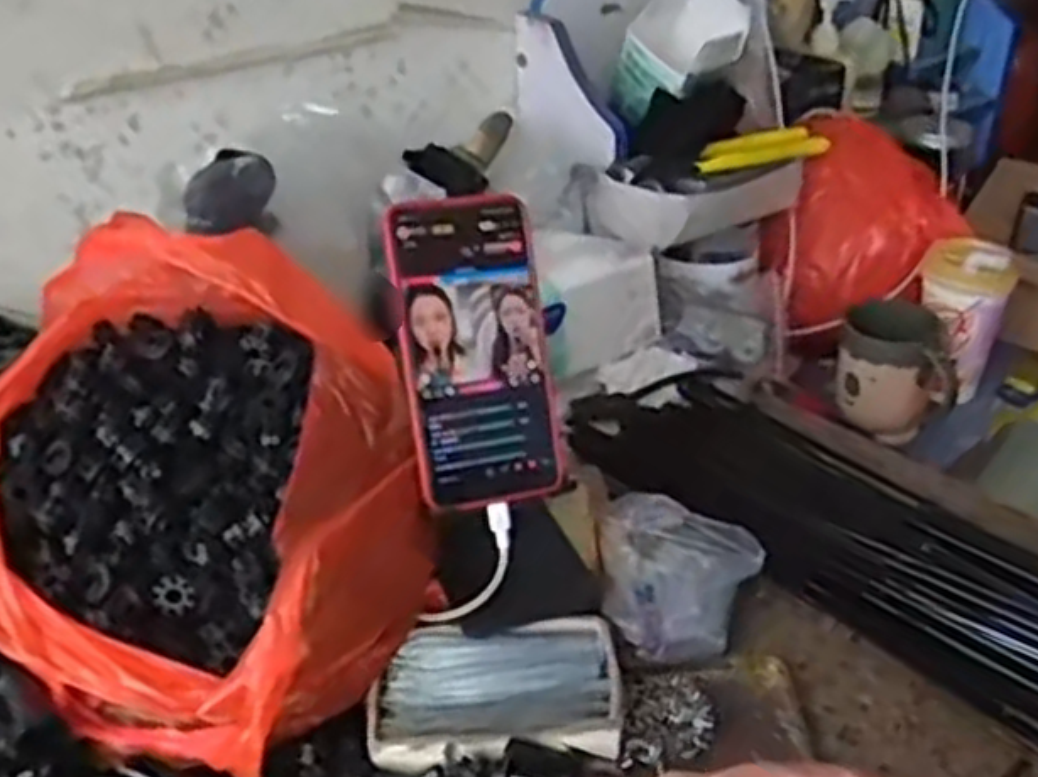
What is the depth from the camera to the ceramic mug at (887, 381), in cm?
92.7
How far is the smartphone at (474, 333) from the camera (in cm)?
57.3
